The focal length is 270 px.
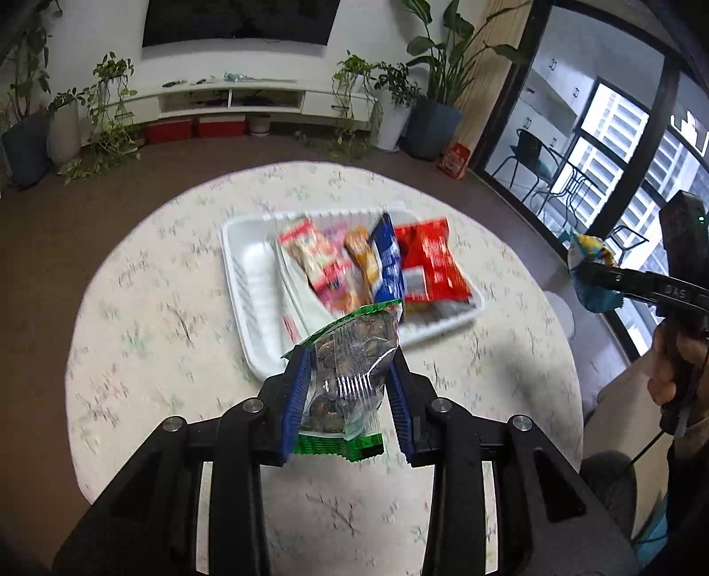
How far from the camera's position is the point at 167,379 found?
0.190 metres

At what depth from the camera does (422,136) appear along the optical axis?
199.0 centimetres

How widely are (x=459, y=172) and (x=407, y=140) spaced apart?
536mm

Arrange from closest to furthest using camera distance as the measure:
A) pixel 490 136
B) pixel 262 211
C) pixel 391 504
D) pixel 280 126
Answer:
pixel 391 504, pixel 262 211, pixel 280 126, pixel 490 136

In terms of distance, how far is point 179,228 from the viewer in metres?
0.313

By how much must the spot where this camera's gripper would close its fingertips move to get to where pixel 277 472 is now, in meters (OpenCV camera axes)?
(-0.052, 0.109, 0.039)

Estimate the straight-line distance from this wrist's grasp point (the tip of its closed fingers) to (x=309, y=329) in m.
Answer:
0.110

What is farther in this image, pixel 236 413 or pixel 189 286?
pixel 189 286

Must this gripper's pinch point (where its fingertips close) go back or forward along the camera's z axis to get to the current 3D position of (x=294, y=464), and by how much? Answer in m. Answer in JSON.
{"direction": "forward", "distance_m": 0.048}

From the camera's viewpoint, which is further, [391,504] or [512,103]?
[512,103]

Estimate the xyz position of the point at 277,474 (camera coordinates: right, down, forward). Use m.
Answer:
(-0.053, 0.145, 0.168)

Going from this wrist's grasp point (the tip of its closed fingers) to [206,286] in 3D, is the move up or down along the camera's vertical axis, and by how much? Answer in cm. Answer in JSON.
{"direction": "up", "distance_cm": 3.3}

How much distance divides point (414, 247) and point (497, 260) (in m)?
0.264

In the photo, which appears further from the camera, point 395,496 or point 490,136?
point 490,136

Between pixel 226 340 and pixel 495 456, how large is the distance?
233 mm

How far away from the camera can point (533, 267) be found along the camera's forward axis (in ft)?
5.124

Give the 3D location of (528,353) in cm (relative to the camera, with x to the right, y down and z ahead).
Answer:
(26.7, 10.0, 32.7)

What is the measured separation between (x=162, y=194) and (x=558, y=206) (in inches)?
153.28

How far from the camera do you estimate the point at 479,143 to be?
7.671 ft

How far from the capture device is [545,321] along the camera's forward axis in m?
0.383

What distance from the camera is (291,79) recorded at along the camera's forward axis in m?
1.627

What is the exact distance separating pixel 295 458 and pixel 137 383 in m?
0.152

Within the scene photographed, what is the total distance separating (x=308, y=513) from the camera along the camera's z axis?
0.499 feet

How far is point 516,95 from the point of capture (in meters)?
1.840

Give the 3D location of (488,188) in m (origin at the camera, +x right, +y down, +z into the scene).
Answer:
(1.394, -0.943, 2.309)

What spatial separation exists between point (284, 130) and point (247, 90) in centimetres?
45.6

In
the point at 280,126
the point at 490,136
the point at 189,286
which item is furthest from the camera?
the point at 490,136
